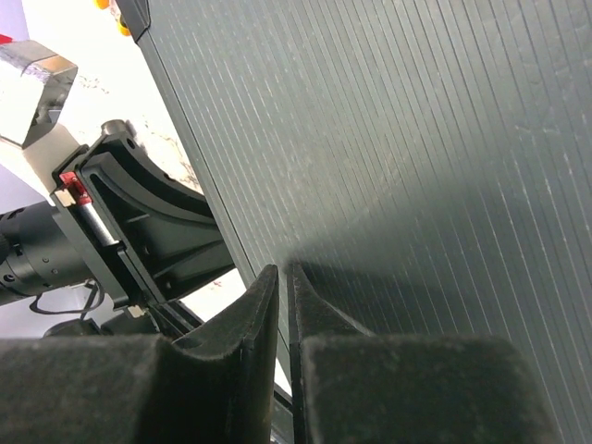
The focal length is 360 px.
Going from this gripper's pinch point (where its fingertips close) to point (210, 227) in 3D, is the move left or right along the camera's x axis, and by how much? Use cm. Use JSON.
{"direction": "left", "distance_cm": 5.0}

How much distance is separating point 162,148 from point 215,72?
238 mm

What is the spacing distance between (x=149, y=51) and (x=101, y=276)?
13.0 cm

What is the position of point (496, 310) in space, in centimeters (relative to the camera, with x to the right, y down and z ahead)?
(5.1, 2.2, 9.4)

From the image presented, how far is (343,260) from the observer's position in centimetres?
12.0

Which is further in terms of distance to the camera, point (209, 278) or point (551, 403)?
point (209, 278)

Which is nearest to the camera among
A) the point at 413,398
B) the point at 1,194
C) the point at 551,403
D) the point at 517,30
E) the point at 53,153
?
the point at 413,398

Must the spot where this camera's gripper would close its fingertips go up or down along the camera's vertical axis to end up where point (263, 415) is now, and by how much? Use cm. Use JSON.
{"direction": "down", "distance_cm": 1.9}

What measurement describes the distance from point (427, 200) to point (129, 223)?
177 mm

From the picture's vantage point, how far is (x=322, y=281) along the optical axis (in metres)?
0.131

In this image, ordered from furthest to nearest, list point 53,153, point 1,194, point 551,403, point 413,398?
point 1,194 > point 53,153 > point 551,403 > point 413,398

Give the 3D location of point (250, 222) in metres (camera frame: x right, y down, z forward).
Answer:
(-0.019, -0.001, 0.144)

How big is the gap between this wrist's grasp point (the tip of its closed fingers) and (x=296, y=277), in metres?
0.028

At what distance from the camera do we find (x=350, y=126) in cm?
10.0

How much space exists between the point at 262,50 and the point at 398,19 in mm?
44

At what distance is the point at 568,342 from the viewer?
0.086 meters

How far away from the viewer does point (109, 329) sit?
0.468m

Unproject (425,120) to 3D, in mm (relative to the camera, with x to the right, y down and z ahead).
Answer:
(30, -25, 86)

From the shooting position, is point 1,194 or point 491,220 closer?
point 491,220

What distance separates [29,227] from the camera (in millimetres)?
204

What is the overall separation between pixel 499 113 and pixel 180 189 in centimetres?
20.6

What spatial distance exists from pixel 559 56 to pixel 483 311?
6.2 centimetres

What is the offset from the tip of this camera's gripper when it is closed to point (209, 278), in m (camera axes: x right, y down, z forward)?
(-0.054, 0.017, 0.093)

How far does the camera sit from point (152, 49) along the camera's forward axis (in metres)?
0.145

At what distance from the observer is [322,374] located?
0.104 ft

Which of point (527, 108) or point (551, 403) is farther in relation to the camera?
point (551, 403)

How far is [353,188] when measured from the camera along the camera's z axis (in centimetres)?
10.7
